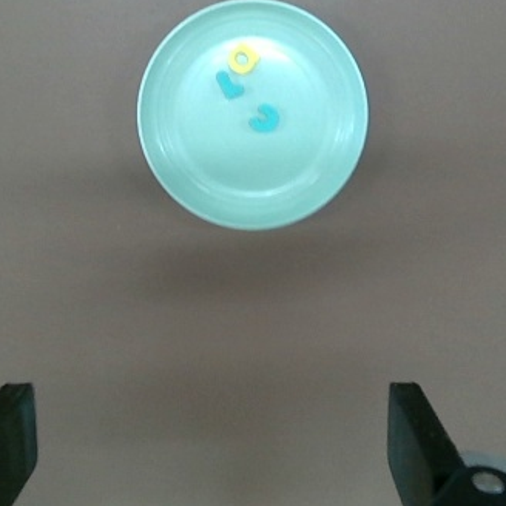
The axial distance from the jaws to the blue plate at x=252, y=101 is 37.1 cm.
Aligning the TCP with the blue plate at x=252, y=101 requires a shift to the right.
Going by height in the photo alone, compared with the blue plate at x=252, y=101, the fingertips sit lower.
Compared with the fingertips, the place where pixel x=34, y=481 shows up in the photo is lower.
